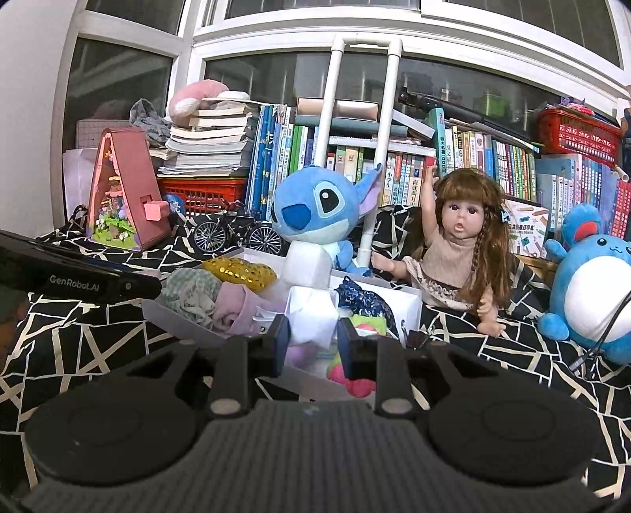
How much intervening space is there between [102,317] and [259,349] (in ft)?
1.031

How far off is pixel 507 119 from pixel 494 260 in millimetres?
532

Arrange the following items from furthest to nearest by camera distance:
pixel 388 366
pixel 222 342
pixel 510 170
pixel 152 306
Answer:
pixel 510 170 > pixel 152 306 > pixel 222 342 > pixel 388 366

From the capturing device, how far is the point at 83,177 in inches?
20.98

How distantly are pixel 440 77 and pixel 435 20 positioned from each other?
17.5 centimetres

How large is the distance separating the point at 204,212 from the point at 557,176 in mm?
728

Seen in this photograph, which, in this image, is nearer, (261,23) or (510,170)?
(510,170)

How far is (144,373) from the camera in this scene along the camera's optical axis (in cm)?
6.8

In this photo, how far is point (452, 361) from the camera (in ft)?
0.249

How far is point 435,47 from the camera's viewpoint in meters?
0.547

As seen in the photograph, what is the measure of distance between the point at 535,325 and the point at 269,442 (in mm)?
502

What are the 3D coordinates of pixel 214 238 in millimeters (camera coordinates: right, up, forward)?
(-188, 25, 547)

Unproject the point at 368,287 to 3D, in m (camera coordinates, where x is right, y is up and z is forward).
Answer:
(0.082, -0.052, 0.420)

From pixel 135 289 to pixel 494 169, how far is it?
606 millimetres

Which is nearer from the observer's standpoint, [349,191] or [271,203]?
[349,191]

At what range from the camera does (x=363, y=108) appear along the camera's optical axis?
0.512m

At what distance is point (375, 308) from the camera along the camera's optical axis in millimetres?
315

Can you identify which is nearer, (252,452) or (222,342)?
(252,452)

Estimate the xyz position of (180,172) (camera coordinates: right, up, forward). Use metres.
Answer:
(-0.277, 0.165, 0.560)

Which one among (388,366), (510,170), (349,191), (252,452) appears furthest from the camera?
(510,170)

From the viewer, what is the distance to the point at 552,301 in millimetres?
355

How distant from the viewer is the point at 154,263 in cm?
46.2

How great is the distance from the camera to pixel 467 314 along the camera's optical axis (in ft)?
1.325
